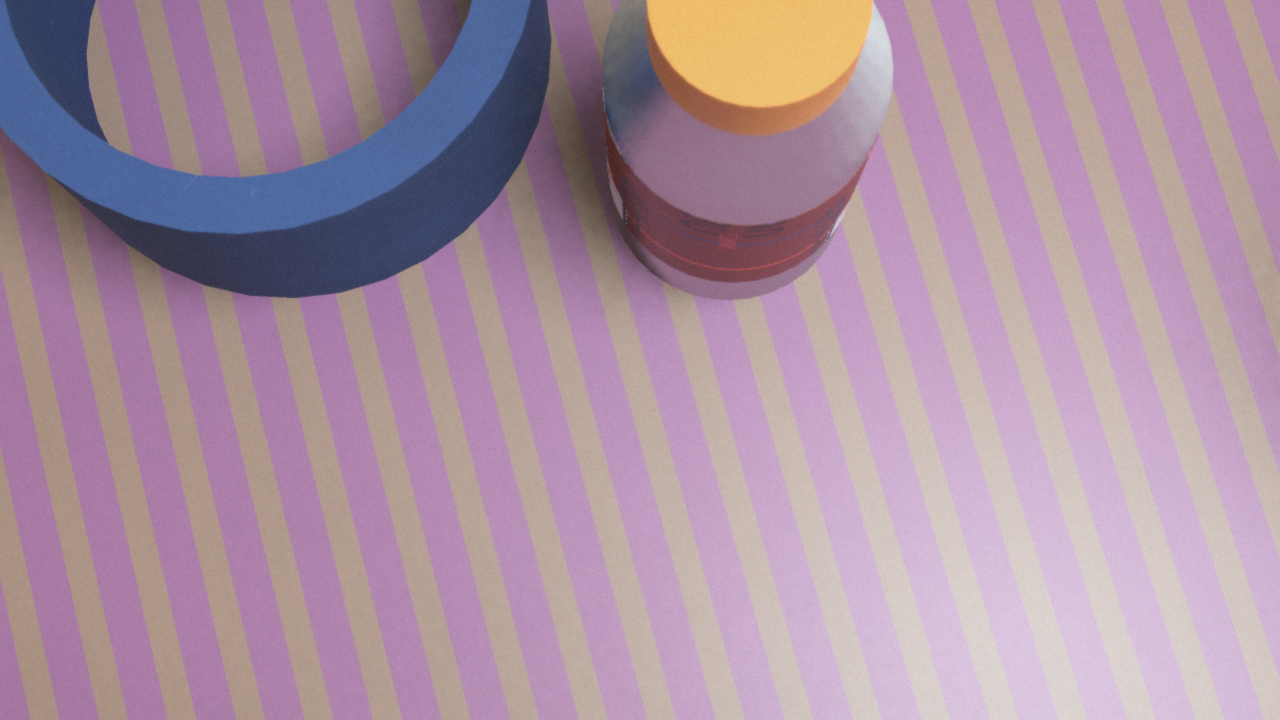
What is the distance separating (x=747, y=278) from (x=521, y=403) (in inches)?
1.84

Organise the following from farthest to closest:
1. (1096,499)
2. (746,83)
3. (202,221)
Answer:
(1096,499) > (202,221) > (746,83)

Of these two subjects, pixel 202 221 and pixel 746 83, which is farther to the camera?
pixel 202 221

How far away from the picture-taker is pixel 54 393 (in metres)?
0.34

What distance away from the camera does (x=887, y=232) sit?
34.2 cm

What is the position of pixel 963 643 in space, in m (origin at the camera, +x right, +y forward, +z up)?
(0.056, 0.329, -0.049)

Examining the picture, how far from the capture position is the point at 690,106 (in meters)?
0.26

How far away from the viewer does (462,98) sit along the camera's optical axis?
0.971ft

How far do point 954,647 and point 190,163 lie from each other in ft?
0.53

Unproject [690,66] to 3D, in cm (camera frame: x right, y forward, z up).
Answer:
(0.7, 25.0, 3.9)

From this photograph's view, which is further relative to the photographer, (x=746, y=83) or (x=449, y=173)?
(x=449, y=173)

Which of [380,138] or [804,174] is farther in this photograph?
[380,138]

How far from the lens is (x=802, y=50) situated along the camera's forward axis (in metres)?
0.25

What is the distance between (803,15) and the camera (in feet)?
0.82

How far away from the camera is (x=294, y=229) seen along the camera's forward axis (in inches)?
11.56

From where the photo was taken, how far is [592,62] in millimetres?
347

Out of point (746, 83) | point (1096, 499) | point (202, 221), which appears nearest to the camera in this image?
point (746, 83)

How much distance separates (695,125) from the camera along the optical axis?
0.26 meters

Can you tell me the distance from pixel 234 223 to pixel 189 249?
0.73 inches

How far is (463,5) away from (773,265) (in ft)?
0.27

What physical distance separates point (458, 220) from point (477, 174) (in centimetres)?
1.5

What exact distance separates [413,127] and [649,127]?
0.04 metres

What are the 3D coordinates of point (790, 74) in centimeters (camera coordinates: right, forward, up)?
(2.0, 25.0, 3.8)
